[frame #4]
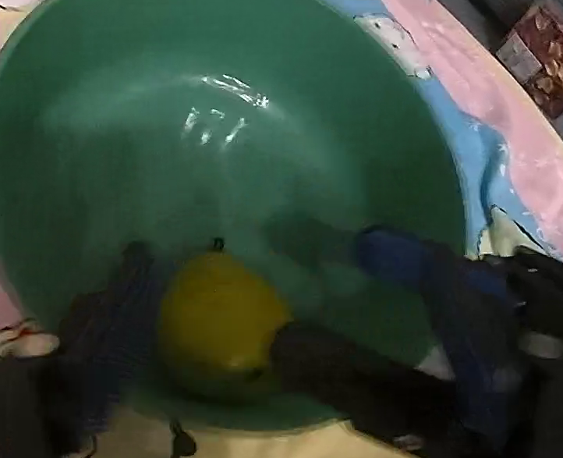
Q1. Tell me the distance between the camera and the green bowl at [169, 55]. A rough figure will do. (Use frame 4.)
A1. approx. 240 mm

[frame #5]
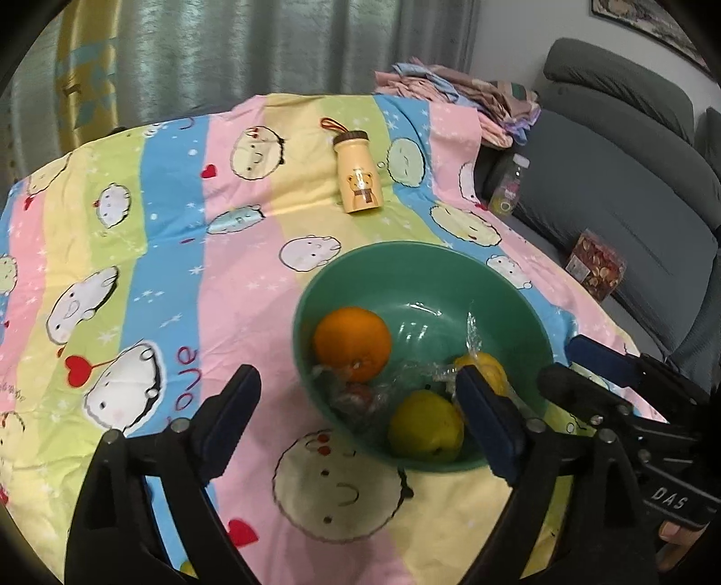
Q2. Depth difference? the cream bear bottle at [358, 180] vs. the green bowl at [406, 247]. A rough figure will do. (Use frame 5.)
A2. approx. 159 mm

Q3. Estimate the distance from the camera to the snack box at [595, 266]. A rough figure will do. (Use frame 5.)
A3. approx. 403 mm

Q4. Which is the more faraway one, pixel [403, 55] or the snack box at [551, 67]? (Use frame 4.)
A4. the snack box at [551, 67]

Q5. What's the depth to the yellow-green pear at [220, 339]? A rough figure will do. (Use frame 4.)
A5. approx. 162 mm

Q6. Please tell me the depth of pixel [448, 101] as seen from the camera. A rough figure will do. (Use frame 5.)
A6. approx. 510 mm

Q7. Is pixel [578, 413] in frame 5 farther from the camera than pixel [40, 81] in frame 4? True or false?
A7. false

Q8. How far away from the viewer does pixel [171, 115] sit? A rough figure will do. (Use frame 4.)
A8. approx. 252 mm

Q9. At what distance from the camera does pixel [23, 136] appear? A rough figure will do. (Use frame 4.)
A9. approx. 177 mm

